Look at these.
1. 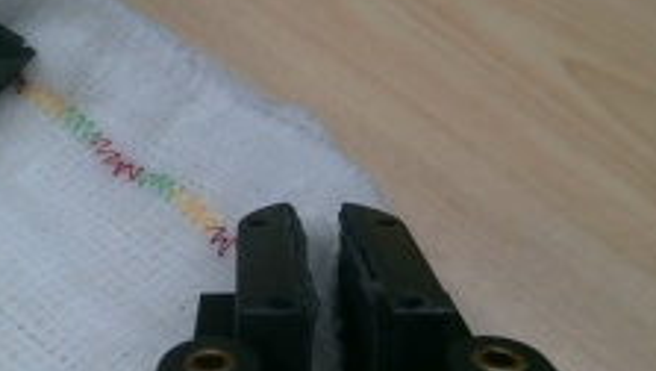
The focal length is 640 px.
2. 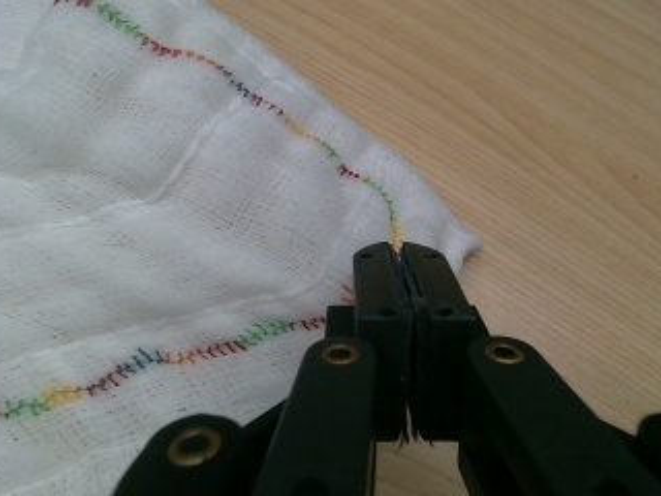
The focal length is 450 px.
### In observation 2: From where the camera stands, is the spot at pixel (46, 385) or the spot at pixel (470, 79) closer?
spot at pixel (46, 385)

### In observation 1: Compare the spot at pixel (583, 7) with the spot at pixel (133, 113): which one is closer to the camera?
spot at pixel (133, 113)

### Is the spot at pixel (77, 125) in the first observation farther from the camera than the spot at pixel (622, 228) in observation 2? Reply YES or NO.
NO.

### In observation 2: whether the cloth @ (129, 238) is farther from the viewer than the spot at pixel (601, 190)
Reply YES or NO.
NO.

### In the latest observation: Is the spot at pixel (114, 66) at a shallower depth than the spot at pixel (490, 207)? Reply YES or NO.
YES.

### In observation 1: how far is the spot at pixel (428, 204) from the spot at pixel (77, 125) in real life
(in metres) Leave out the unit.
0.071

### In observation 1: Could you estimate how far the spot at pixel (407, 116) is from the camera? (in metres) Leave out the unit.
0.146

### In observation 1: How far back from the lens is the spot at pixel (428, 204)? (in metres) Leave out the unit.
0.135

